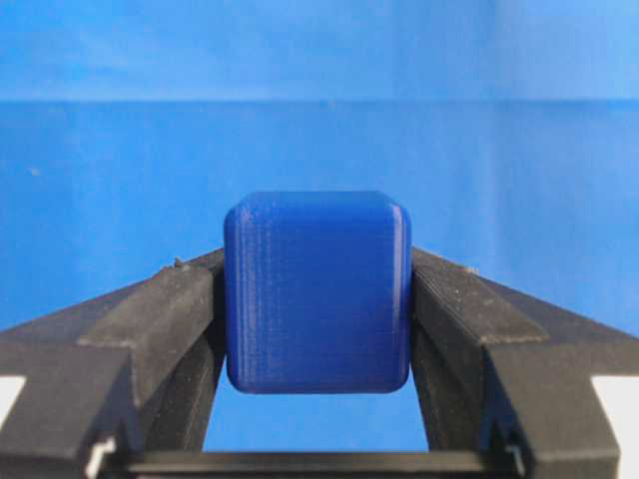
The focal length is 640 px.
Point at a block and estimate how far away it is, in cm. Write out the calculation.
Position in the image: (318, 261)
Edge pixels: (318, 192), (318, 392)
Apparent size = 392 − 192 = 200 px
Physical size ≈ 4.2 cm
Depth = focal length × physical size ÷ apparent size = 640 × 4.2 ÷ 200 = 13.4 cm
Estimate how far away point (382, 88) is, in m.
0.359
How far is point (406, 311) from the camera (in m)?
0.131
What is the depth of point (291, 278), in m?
0.129
